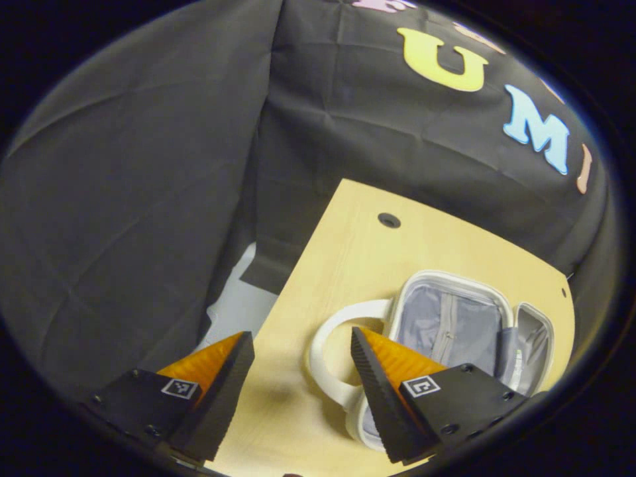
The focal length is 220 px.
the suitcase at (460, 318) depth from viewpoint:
261 millimeters
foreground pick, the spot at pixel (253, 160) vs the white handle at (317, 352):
the white handle at (317, 352)
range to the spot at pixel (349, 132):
745 millimeters
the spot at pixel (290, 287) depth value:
330 millimeters
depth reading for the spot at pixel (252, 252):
1386 millimeters
